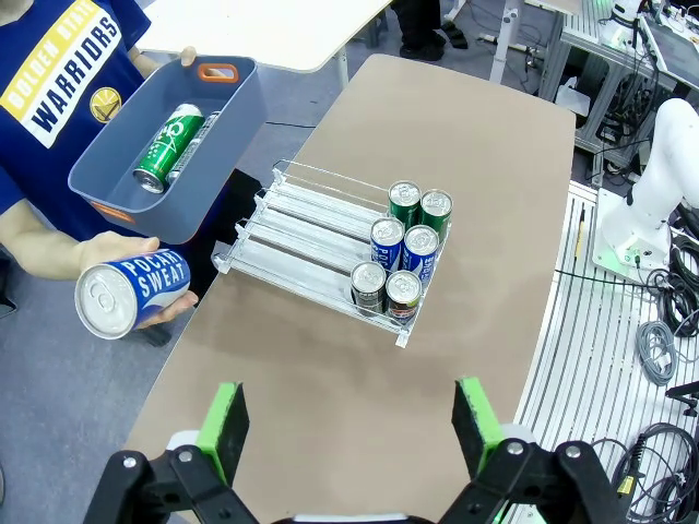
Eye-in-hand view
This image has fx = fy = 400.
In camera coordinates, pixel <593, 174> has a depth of 176.1 cm.
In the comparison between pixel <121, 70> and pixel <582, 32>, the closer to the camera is pixel <121, 70>.
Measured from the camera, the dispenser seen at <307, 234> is 75.0 cm away.
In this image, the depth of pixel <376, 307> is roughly 61.8 cm.
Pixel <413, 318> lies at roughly 62.8 cm from the camera.
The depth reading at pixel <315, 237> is 74.6 cm.
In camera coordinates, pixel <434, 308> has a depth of 67.3 cm.
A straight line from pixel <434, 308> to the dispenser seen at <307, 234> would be 27.6 cm long.
